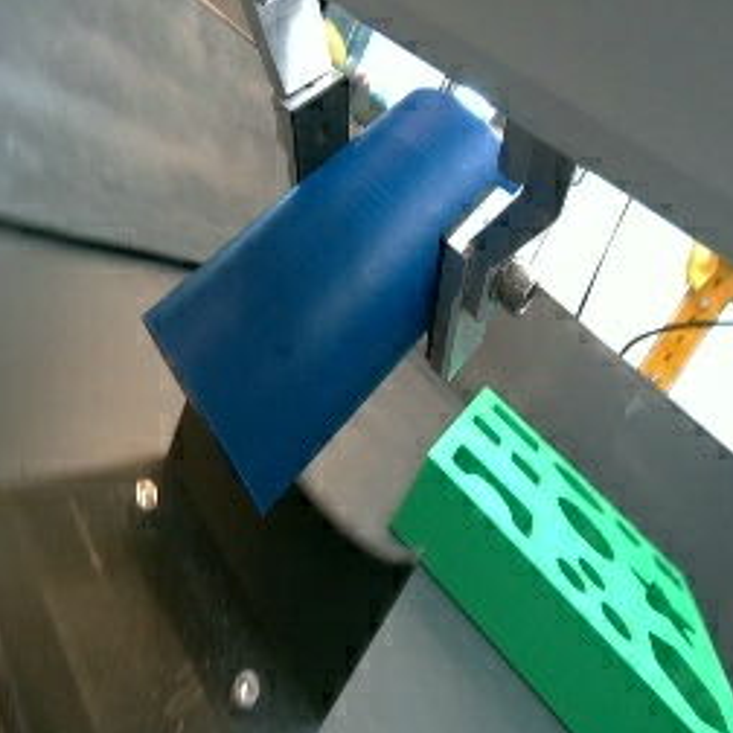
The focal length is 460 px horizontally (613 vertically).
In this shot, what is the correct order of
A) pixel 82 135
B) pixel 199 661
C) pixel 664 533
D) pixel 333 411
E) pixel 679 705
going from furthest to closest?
pixel 664 533, pixel 82 135, pixel 679 705, pixel 199 661, pixel 333 411

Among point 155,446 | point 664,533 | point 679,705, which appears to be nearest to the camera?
point 155,446

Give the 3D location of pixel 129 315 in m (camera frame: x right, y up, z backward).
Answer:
(-0.157, 0.025, -0.297)

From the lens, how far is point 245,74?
482 mm

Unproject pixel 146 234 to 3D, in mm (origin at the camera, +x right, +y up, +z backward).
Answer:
(-174, 79, -356)

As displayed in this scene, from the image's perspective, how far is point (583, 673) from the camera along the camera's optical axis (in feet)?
0.861

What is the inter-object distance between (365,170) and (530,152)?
0.143 feet

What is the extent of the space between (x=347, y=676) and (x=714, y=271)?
0.559 metres

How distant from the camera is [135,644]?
0.154m

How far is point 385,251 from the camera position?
112 millimetres

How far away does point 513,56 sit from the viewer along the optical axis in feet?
0.203

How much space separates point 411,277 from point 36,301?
243mm

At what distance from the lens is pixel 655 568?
0.398 m

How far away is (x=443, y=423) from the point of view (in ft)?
1.646

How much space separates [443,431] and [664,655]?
236 millimetres

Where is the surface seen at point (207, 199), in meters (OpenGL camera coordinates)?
(-0.146, 0.115, -0.414)

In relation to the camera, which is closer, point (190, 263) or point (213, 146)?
point (190, 263)

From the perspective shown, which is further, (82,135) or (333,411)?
(82,135)

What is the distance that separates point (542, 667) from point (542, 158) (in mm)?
256

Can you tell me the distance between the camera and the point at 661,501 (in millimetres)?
482

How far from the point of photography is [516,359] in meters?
0.559

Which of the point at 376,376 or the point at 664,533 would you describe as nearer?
the point at 376,376

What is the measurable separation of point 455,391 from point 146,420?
417 millimetres
